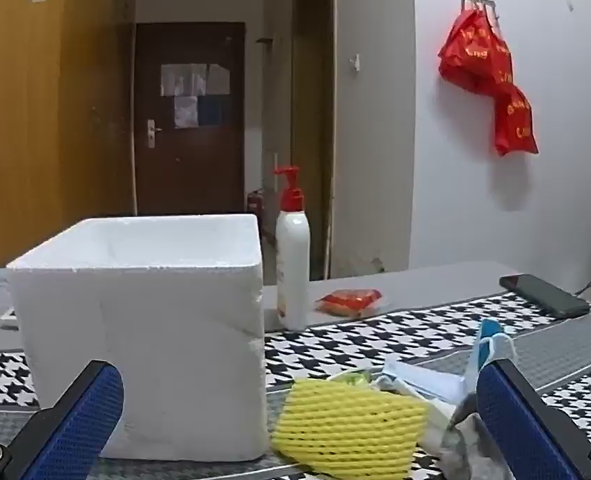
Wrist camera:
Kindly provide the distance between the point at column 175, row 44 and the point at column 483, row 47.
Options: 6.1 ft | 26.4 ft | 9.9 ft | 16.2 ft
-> 9.9 ft
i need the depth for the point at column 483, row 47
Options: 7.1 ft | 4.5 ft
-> 4.5 ft
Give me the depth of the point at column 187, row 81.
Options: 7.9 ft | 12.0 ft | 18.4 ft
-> 12.0 ft
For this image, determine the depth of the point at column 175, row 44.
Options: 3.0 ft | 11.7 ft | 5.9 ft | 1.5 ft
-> 11.7 ft
